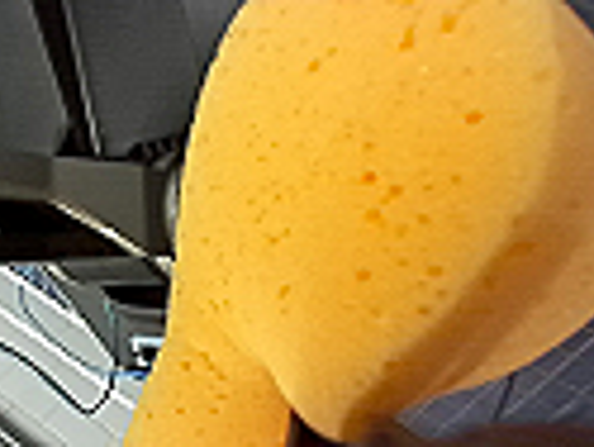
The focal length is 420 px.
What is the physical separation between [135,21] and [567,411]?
2.957 ft

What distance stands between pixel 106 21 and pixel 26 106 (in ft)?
0.502

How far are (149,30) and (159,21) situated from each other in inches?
0.62

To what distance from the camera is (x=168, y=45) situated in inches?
16.07

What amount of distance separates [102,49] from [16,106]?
143 mm

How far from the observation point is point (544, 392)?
0.763m

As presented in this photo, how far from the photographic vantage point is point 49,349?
3.398 feet

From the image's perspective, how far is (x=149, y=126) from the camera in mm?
445

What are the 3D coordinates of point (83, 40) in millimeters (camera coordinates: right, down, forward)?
(-245, -211, 454)

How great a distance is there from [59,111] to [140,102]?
0.341 feet

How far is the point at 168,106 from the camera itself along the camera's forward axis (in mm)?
428

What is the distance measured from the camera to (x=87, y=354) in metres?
1.066

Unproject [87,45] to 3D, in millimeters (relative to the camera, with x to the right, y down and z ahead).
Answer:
(-238, -204, 452)

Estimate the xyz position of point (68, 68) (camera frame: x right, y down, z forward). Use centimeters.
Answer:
(-26.5, -18.0, 45.8)

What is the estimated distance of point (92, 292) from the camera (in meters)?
0.540

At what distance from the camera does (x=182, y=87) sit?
0.415 metres

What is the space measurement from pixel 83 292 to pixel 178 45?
35.9cm

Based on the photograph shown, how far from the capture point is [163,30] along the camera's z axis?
1.332 ft
